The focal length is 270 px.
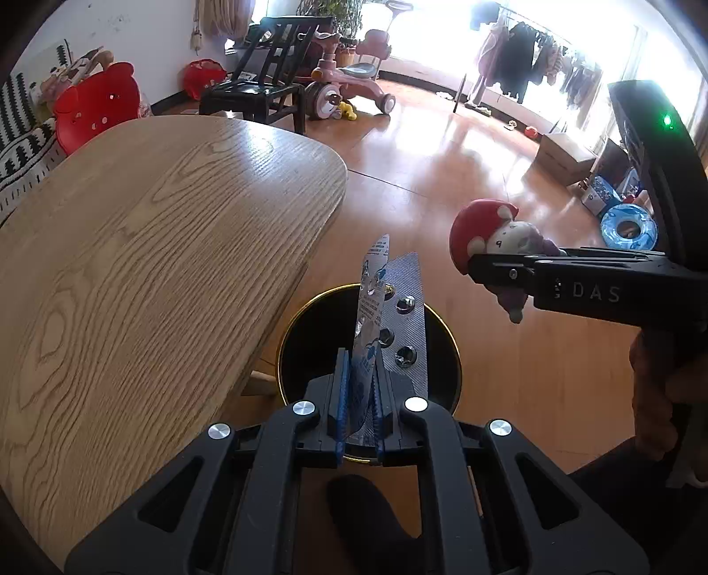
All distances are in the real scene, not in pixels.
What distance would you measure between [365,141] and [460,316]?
101.3cm

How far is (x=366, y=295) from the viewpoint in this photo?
0.418 feet

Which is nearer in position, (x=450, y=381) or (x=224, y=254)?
(x=224, y=254)

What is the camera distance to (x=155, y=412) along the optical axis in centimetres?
9.9

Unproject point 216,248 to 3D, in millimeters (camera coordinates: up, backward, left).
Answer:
(25, -162, 92)

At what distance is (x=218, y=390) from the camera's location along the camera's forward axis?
11.4 centimetres

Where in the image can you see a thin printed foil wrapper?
(370,297)

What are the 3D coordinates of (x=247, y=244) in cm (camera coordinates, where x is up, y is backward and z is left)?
(2.8, -16.8, 7.2)

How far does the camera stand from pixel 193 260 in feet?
0.505

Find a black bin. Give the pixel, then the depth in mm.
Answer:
[306,336], 397 mm

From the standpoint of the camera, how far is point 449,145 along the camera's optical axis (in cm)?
145.5

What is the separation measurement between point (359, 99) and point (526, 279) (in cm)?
213.9

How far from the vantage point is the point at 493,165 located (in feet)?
4.727

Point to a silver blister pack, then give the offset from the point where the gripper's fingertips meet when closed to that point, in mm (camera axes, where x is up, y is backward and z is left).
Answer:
[405,309], offset (23, -6, -25)

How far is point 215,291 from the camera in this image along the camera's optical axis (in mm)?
145

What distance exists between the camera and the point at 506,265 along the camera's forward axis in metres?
0.141

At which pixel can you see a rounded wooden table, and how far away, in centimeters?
(132, 265), 14.2 centimeters

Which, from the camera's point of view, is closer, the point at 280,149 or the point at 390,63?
the point at 280,149

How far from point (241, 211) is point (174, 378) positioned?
0.128 metres

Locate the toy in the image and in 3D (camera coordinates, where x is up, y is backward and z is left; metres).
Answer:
(483, 229), at (0.037, -0.163, -0.084)
